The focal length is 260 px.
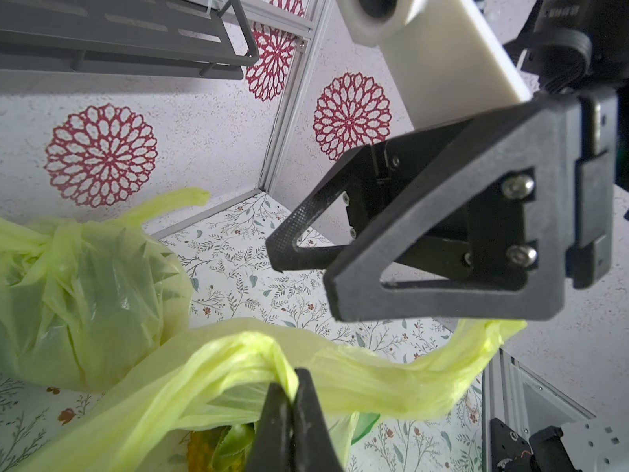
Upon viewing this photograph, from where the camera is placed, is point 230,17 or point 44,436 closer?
point 44,436

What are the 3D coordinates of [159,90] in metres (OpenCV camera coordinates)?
(-0.252, -0.220, 0.409)

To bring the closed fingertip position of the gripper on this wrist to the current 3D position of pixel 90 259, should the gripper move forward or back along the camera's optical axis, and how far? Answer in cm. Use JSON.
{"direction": "forward", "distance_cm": 11.9}

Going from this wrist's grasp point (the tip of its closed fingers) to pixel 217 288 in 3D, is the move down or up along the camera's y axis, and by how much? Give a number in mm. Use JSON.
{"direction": "down", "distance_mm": 45}

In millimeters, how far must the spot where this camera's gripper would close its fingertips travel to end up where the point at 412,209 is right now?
69

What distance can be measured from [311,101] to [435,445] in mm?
739

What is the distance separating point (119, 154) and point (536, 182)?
1.674ft

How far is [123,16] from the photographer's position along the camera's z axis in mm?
277

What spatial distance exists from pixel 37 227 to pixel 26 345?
0.307ft

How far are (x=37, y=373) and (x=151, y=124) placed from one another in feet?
1.184

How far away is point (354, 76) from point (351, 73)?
0.011m

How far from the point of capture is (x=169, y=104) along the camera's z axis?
43.4cm

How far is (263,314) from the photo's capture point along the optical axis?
0.499 meters

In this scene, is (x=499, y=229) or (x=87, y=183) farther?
(x=87, y=183)

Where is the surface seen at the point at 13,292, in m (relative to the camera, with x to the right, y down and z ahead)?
(-0.223, 0.039, 0.181)

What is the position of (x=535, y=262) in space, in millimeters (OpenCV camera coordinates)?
(70, 8, 89)

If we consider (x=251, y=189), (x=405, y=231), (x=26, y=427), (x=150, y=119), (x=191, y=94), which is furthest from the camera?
(x=251, y=189)

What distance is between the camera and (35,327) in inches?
7.48

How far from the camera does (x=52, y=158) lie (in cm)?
32.7

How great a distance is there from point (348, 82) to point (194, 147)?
0.392 meters

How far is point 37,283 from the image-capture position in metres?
0.189

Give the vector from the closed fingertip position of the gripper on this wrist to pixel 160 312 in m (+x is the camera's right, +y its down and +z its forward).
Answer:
(-0.151, 0.024, 0.164)

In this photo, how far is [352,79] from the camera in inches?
24.98

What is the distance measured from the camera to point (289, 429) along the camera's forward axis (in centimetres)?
7.1

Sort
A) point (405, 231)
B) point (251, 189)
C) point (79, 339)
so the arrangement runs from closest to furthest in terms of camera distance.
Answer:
point (405, 231) → point (79, 339) → point (251, 189)

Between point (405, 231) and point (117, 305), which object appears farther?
point (117, 305)

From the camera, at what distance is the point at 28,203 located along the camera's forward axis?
1.080ft
